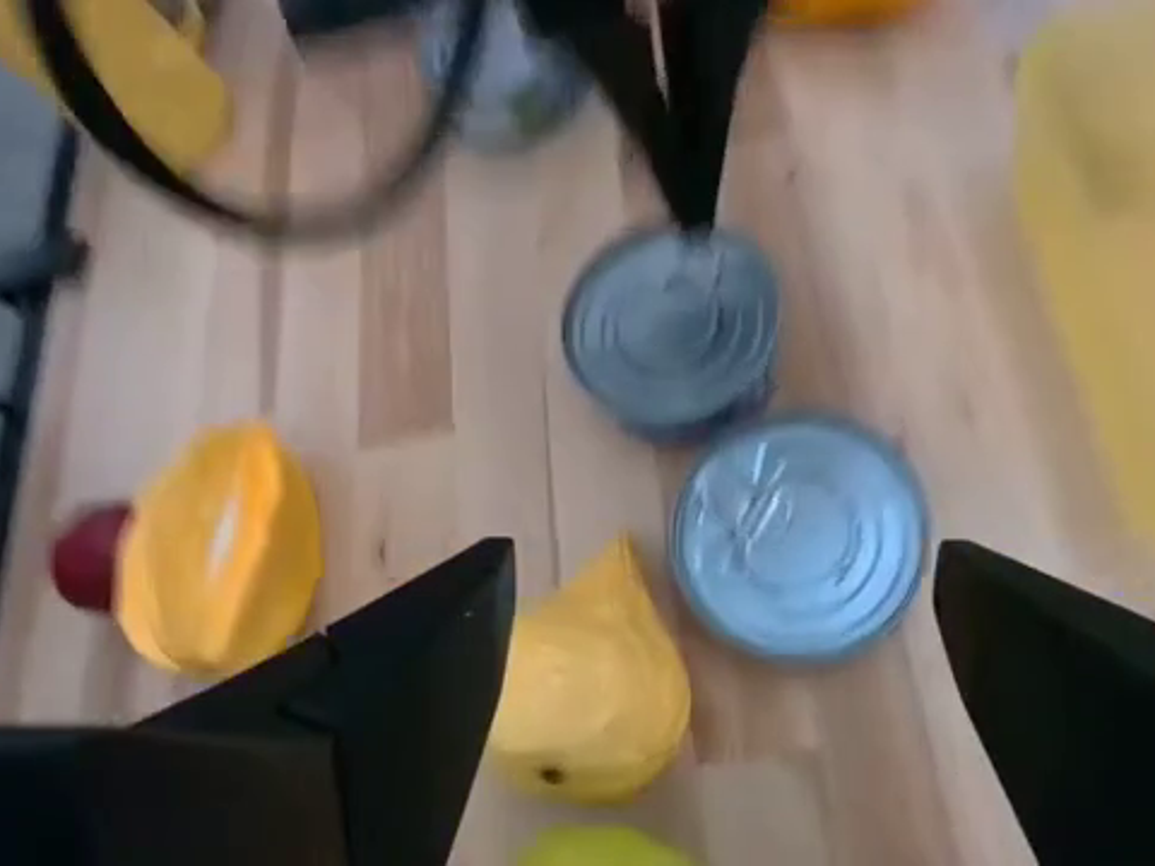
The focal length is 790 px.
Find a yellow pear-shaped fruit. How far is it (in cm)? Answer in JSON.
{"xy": [588, 679], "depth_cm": 23.5}
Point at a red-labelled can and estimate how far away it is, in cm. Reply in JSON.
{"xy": [800, 540], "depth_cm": 26.4}
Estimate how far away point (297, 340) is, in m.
0.377
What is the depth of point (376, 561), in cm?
32.8
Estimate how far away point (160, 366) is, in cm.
39.0
